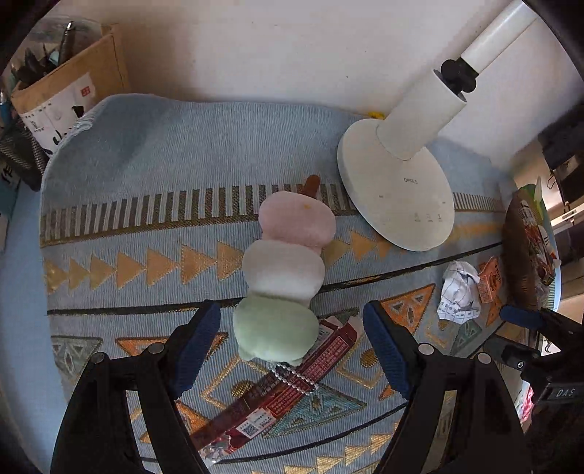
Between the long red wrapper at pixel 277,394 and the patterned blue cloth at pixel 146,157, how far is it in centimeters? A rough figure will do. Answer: 21 centimetres
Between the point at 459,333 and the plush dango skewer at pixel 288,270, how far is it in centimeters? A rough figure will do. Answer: 22 centimetres
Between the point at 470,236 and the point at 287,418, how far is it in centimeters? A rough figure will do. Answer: 30 centimetres
